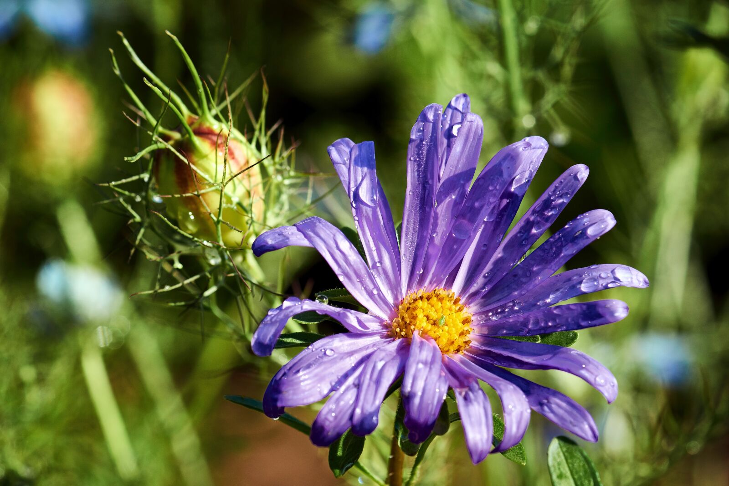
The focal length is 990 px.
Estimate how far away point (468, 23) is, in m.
0.253
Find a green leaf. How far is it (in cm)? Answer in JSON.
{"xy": [259, 408], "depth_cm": 15.5}
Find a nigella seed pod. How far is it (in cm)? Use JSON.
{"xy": [208, 181], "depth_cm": 17.1}
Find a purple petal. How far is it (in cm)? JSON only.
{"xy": [419, 193], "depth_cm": 16.6}
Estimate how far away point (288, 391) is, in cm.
14.0
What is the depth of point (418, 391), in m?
0.140
